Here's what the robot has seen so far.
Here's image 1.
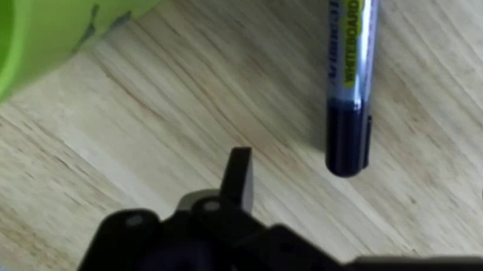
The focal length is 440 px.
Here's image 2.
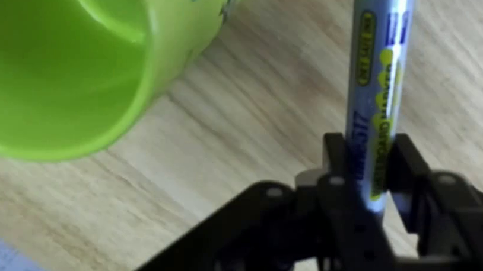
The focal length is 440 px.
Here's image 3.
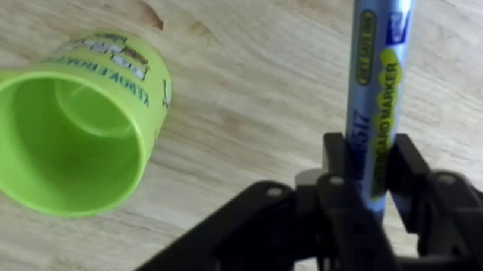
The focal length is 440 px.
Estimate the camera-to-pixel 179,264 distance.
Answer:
0.095 m
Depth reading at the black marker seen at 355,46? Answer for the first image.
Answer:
0.155 m
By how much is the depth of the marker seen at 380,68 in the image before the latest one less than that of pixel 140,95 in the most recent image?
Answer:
0.116 m
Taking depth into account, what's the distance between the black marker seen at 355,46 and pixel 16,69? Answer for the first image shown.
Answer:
0.107 m
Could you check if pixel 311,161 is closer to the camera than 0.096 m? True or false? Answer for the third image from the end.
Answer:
false
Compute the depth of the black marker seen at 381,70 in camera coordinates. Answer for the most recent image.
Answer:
0.135 m
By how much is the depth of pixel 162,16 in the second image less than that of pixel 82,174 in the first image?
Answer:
0.148 m
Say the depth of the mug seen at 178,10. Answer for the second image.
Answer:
0.106 m
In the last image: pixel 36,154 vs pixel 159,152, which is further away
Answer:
pixel 159,152
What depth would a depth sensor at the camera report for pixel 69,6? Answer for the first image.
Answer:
0.105 m
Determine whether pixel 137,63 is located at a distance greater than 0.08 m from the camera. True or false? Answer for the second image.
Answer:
true
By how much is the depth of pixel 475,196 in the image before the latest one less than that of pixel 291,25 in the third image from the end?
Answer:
0.060 m
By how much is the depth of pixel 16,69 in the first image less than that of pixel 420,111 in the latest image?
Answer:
0.229 m
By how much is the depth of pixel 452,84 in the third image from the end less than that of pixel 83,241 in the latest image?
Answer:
0.220 m
